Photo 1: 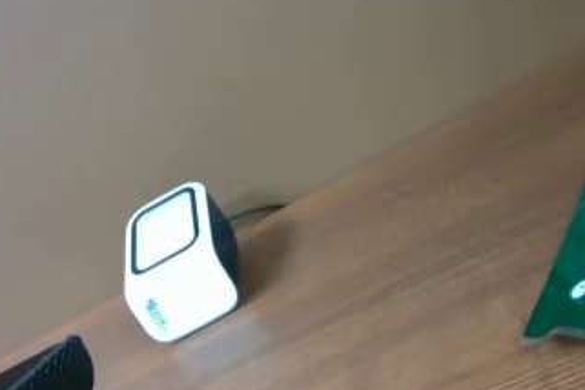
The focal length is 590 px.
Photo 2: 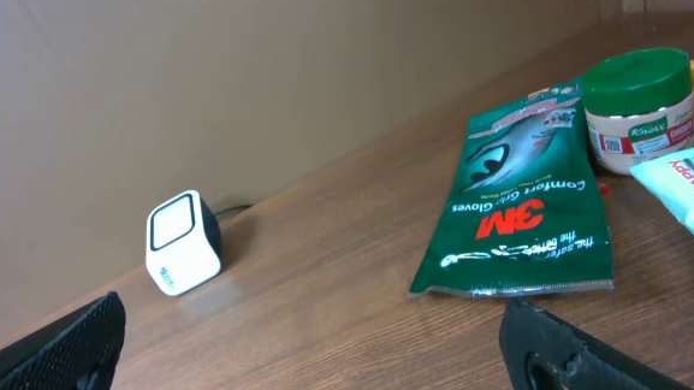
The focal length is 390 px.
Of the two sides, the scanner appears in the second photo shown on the left.
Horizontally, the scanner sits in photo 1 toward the left.
